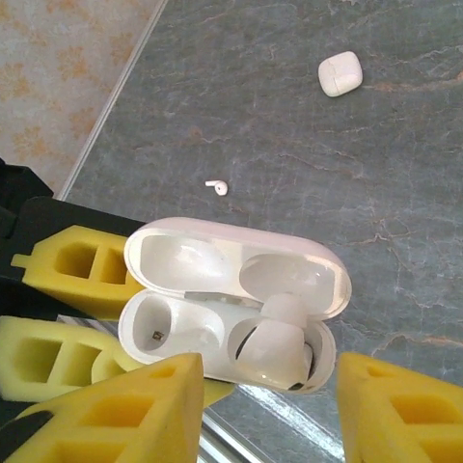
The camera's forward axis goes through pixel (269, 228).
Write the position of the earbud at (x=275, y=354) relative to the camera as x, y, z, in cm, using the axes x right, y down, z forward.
(0.2, 3.1, 9.3)
